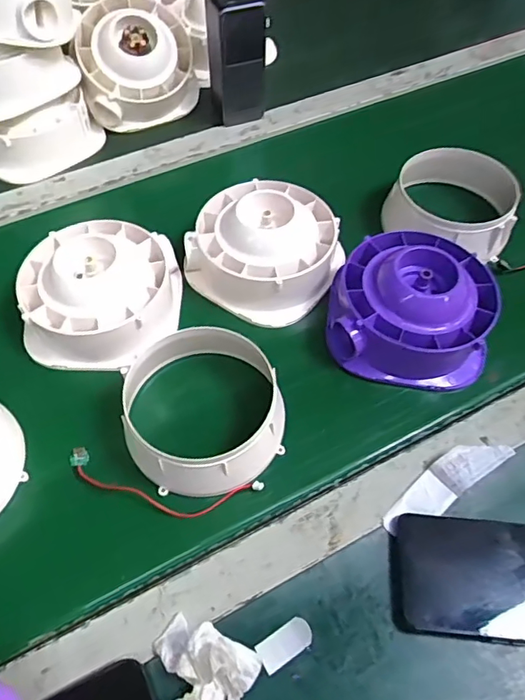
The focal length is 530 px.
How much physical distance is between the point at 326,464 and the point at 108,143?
0.46 m

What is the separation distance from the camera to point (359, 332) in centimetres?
43.1

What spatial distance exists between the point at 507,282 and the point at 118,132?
509mm

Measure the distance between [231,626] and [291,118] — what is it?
569 millimetres

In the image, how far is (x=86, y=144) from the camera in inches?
23.76

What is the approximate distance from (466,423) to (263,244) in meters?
0.23

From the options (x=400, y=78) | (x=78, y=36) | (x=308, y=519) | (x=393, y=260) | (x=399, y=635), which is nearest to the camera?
(x=399, y=635)

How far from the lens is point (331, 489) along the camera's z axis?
0.40 meters

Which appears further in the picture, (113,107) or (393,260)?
(113,107)

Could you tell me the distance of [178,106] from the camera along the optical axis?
2.144 feet

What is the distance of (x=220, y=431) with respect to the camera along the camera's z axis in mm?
457

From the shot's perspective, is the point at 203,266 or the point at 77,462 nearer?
the point at 77,462

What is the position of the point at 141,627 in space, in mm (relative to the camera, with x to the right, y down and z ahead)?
(-79, 182, 343)

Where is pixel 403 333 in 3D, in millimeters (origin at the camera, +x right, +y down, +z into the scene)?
(114, -14, 428)

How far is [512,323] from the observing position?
698 millimetres

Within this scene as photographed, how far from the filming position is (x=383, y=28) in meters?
0.96

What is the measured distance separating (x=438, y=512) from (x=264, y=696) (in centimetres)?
16.7

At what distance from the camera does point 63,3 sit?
0.52m

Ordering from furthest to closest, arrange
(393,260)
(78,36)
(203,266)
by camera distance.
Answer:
(78,36) > (203,266) > (393,260)

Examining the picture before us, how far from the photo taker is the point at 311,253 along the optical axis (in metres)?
0.49

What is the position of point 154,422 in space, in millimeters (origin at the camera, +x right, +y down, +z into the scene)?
(-92, 62, 446)

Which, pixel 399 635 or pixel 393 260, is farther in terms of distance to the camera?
pixel 393 260

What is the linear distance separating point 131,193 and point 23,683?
0.67 m
